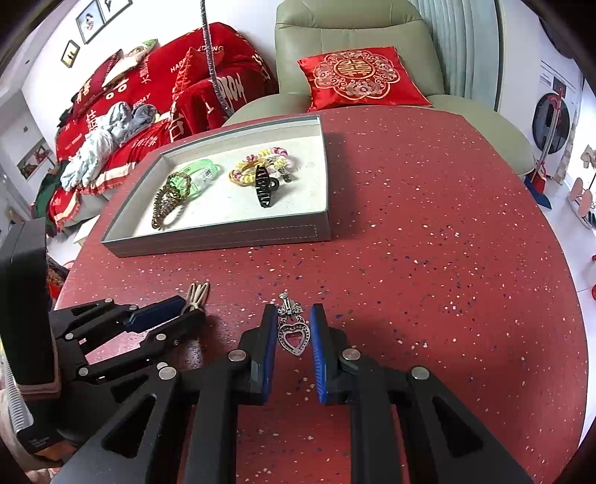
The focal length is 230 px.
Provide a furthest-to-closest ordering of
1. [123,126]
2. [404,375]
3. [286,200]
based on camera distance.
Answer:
[123,126], [286,200], [404,375]

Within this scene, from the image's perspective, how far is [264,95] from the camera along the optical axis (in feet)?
3.570

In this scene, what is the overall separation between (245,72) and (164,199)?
1089mm

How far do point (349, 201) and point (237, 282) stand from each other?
13.5cm

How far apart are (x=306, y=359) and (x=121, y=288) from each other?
232 millimetres

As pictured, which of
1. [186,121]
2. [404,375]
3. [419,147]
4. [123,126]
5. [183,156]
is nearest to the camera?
[404,375]

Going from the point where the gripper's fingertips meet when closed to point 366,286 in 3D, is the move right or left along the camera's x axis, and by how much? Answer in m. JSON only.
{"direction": "right", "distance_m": 0.057}

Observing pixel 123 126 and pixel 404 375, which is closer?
pixel 404 375

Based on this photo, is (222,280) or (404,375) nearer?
(404,375)

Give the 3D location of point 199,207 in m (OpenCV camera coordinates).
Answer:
(-0.113, -0.057, 0.262)

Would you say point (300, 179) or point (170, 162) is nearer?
point (300, 179)

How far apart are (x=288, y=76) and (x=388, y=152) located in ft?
2.827

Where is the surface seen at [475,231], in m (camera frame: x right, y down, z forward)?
(0.181, -0.022, 0.173)

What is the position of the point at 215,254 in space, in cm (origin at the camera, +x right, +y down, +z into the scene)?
(-7.6, 0.1, 21.9)

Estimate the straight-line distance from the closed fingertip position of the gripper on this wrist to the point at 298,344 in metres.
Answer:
0.037

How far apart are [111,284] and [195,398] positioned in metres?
0.264

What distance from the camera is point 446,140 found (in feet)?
0.875

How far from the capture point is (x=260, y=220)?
182 millimetres

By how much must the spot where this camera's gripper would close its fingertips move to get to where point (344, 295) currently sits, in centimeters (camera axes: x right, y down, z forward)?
(3.9, -0.5, 4.1)

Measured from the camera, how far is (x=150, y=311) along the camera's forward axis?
0.153m

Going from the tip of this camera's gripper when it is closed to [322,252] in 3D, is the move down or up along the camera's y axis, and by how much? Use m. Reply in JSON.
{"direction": "up", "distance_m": 0.038}

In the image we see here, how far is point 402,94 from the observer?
54.1cm

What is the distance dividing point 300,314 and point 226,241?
3.86 inches

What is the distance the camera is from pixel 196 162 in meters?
0.313

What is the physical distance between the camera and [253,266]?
0.202 m

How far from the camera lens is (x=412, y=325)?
14.4 cm

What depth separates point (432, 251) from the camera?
173 mm
